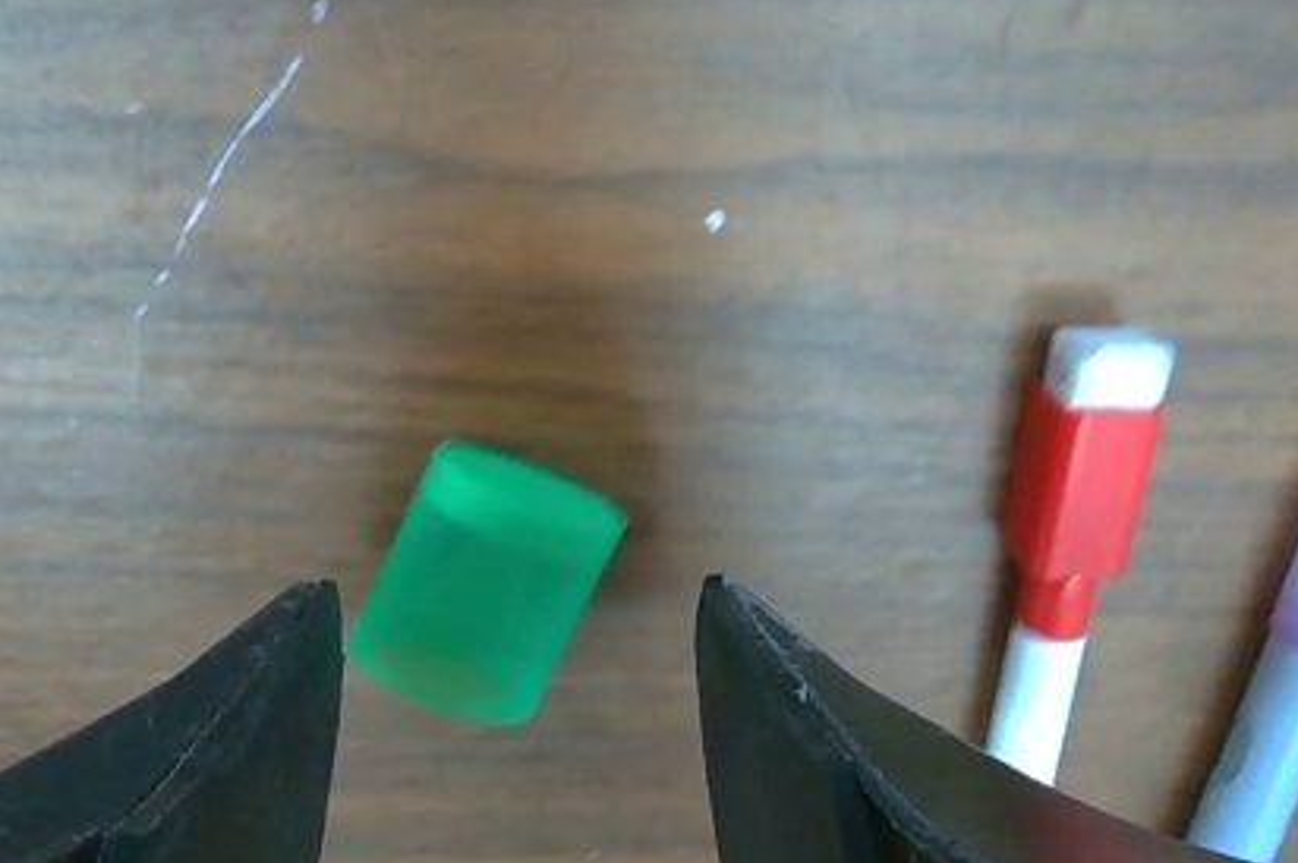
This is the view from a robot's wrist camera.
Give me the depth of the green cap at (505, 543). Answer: 0.155 m or so.
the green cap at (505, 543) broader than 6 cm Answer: no
